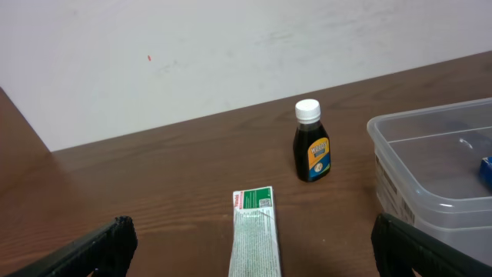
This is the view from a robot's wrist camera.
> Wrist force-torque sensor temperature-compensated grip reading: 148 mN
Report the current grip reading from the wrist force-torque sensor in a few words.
148 mN
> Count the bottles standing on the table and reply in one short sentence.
There is one bottle.
> In your own frame, how far and which ways do you need to move to touch the slim green-and-white carton seen at (255,230) (inches)?
right by 0.3 / down by 5.1 / forward by 4.9
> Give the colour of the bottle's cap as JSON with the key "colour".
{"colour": "white"}
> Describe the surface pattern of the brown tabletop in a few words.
Dark wood grain
